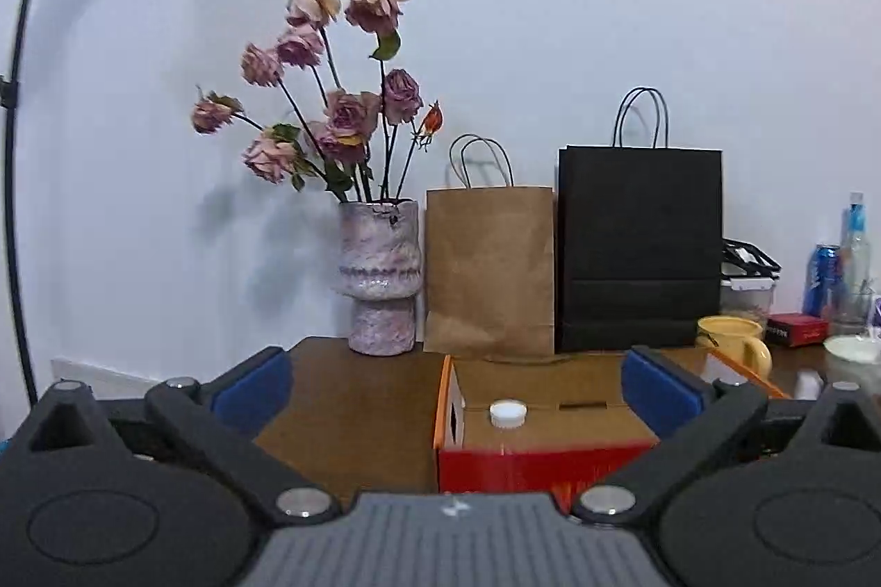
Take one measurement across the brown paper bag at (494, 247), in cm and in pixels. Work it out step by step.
True size ≈ 20.5 cm
Edges: (426, 247), (553, 247)
Apparent size = 553 - 426 = 127 px
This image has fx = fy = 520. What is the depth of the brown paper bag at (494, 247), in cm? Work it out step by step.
Depth = focal length × true size / apparent size = 520 × 20.5 / 127 = 83.9 cm
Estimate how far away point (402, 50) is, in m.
0.87
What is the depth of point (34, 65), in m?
0.94
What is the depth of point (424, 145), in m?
0.87
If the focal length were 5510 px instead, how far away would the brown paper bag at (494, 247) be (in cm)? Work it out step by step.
Depth = focal length × true size / apparent size = 5510 × 20.5 / 127 = 889.4 cm
